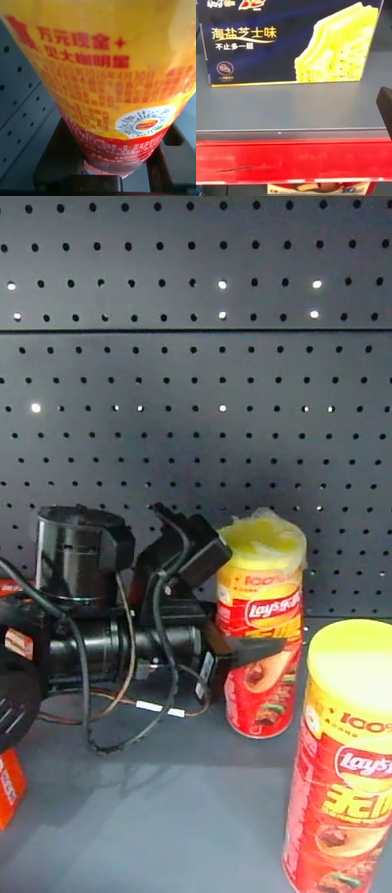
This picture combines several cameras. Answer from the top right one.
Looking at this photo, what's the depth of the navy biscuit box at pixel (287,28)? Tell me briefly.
The depth of the navy biscuit box at pixel (287,28) is 24.6 cm.
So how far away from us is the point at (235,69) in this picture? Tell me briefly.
The distance between the lens and the point at (235,69) is 26.5 cm.
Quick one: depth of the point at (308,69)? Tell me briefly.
Looking through the camera, the point at (308,69) is about 27.7 cm away.
